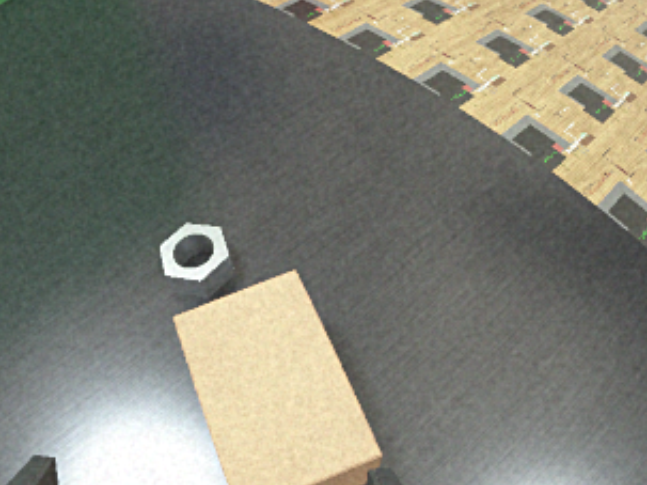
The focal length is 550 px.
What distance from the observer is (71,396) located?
235 mm

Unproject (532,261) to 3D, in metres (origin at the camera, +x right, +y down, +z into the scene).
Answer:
(0.109, 0.007, 0.270)

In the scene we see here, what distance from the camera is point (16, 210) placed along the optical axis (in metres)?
0.31

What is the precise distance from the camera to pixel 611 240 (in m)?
0.28

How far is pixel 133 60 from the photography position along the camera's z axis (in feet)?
1.30

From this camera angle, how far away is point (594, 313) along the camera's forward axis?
25.1 cm

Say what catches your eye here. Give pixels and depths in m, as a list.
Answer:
- box (276, 400): 0.187 m
- nut (188, 248): 0.275 m

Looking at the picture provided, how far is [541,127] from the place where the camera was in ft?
4.83

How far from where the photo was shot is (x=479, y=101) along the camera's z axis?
1.54m

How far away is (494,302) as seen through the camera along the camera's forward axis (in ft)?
0.84
